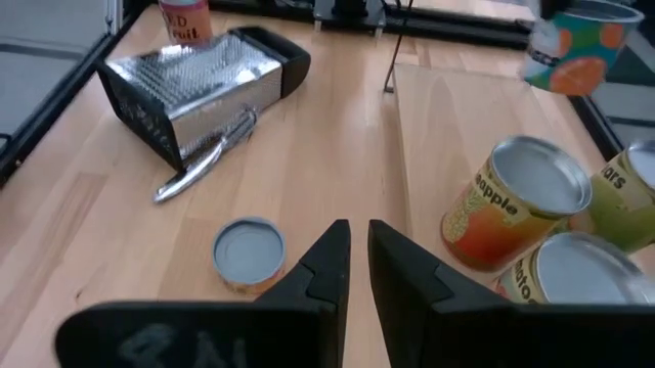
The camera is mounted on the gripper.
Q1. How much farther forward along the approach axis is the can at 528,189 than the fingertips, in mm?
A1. Looks like 115 mm.

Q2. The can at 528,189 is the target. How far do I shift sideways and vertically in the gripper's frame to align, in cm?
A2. Move the gripper 12.7 cm to the right and 2.7 cm down.

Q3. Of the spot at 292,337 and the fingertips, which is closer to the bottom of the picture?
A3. The spot at 292,337 is nearer the bottom of the picture than the fingertips.

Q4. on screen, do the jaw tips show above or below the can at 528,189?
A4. The jaw tips appear below the can at 528,189 in the photo.

